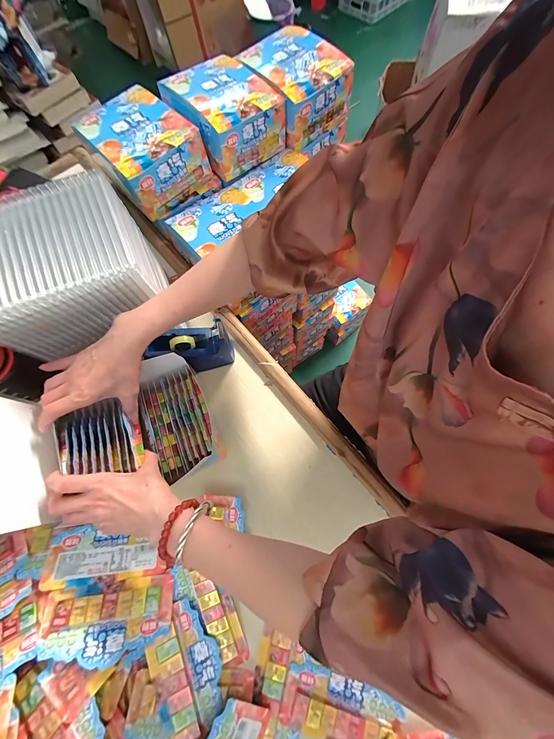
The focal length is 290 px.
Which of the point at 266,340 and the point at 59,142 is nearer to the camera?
the point at 266,340

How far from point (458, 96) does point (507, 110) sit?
0.031 meters

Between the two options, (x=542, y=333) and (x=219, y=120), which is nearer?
(x=542, y=333)

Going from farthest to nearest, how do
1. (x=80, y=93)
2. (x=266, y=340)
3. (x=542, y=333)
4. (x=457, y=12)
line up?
(x=80, y=93) > (x=457, y=12) > (x=266, y=340) > (x=542, y=333)

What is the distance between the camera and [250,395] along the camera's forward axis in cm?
49.4

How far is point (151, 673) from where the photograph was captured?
1.141 feet

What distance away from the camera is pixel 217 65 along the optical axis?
541mm

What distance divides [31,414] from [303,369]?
0.914m

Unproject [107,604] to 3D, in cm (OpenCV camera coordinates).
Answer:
(-20.8, 28.8, 35.0)

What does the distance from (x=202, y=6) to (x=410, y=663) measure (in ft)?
7.760

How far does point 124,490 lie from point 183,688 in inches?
10.03

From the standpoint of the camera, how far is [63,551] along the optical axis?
0.377m

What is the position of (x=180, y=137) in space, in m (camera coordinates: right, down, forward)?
(-0.163, -0.392, 0.485)

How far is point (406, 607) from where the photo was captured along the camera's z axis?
181mm

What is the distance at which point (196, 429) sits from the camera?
42.8 centimetres

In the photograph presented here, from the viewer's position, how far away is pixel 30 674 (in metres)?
0.333

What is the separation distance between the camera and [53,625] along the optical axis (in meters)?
0.335

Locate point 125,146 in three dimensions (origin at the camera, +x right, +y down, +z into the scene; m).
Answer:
(-0.255, -0.376, 0.482)

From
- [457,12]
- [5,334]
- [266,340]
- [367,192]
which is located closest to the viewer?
[367,192]

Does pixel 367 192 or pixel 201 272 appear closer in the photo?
pixel 367 192

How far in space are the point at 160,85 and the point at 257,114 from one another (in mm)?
202

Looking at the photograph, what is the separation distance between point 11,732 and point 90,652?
0.088m

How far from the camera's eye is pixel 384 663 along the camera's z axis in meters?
0.172
